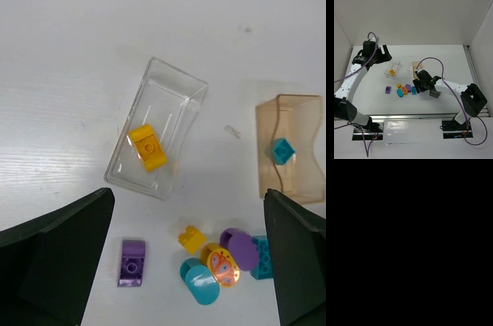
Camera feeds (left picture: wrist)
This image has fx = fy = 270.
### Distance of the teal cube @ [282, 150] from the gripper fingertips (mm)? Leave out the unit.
323

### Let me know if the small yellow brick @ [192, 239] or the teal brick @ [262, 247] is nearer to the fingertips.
small yellow brick

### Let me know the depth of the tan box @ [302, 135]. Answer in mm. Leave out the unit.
442

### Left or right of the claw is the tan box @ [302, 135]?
right

